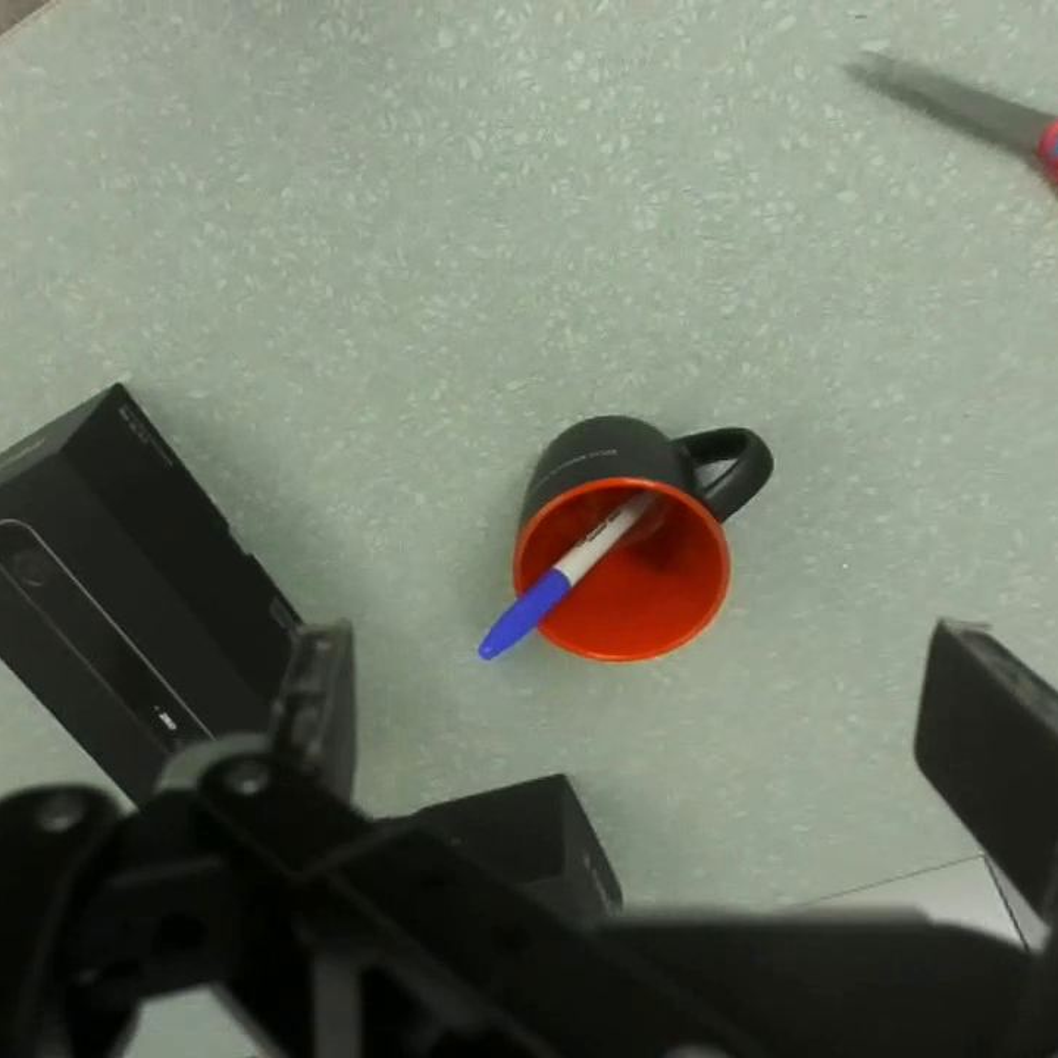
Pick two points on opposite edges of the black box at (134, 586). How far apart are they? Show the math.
Real size ~ 12.5 cm
Edge pixels: (18, 676), (224, 518)
Size in pixels = sqrt((224 - 18)**2 + (676 - 518)**2) = 260 px
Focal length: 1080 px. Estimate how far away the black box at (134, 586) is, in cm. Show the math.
Distance from the camera = focal length * real size / size in pixels = 1080 * 12.5 / 260 = 51.9 cm
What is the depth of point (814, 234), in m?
0.457
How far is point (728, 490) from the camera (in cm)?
44.7
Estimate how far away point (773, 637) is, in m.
0.560
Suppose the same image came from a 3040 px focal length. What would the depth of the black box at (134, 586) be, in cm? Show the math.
Distance from the camera = focal length * real size / size in pixels = 3040 * 12.5 / 260 = 146.2 cm
